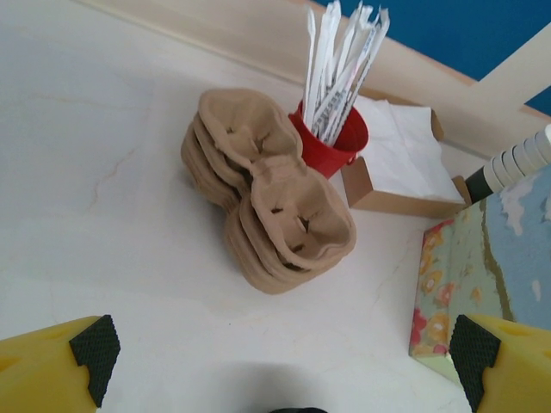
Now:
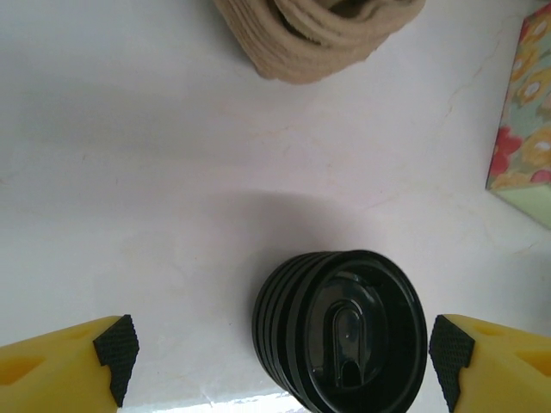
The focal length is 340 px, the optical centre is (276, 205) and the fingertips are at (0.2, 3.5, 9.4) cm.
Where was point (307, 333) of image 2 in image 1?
out of view
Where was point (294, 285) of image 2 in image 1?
out of view
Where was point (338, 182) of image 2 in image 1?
[301, 353]
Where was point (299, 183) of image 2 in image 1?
[274, 355]
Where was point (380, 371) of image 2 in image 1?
out of view
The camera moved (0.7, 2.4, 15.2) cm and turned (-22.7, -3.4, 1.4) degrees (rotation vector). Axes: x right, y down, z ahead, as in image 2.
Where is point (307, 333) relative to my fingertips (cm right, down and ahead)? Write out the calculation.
Same point in image 1: out of view, so can't triangulate
Depth ≈ 17.0 cm
Right of the camera = (x − centre x) × depth ÷ focal length = (307 − 276) × 17.0 ÷ 340 = 1.6 cm
Down from the camera = (y − centre y) × depth ÷ focal length = (333 − 205) × 17.0 ÷ 340 = 6.4 cm
Offset = (right, down, depth) − fingertips = (1.6, 6.4, 17.0) − (0.2, 3.5, 9.4) = (1.4, 2.9, 7.6) cm
Would the fingertips close on that exact spot? no
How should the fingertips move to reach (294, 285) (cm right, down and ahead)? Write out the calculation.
Same point in image 1: out of view, so can't triangulate
Depth ≈ 18.8 cm
Right of the camera = (x − centre x) × depth ÷ focal length = (294 − 276) × 18.8 ÷ 340 = 1.0 cm
Down from the camera = (y − centre y) × depth ÷ focal length = (285 − 205) × 18.8 ÷ 340 = 4.4 cm
Offset = (right, down, depth) − fingertips = (1.0, 4.4, 18.8) − (0.2, 3.5, 9.4) = (0.8, 0.9, 9.4) cm
Would the fingertips close on that exact spot? no
